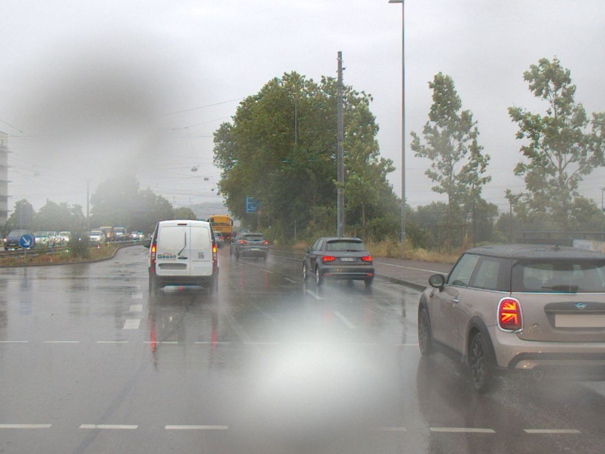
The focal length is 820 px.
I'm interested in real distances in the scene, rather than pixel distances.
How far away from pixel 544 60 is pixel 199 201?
13.7m

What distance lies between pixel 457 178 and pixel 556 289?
99.6 feet

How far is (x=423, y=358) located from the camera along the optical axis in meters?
10.4

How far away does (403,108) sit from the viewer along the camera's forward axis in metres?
40.5

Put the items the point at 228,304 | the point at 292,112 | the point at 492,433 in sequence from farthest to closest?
the point at 292,112 > the point at 228,304 > the point at 492,433

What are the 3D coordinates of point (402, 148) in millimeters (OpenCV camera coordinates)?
(4944, -3669, 40613)

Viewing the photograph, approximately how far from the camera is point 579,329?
24.5ft

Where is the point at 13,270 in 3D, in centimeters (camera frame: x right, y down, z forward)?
(-1205, 174, 3353)

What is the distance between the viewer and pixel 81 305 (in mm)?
38026

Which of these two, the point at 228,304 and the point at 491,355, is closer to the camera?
the point at 491,355

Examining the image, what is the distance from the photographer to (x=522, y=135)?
2676cm

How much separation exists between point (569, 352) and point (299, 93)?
6595 cm

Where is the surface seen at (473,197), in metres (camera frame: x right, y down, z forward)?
(7.67, -1.26, 36.93)

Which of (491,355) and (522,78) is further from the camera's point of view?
(522,78)

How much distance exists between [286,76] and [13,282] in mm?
43615

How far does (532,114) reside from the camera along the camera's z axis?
26.8 m

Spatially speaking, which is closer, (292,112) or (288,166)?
(288,166)

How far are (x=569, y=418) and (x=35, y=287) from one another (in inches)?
1175

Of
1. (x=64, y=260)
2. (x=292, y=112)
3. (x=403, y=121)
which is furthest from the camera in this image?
(x=292, y=112)

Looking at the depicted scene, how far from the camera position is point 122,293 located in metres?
19.4

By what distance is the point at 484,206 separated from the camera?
37.4m

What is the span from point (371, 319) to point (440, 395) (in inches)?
616

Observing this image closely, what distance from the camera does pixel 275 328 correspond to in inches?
523
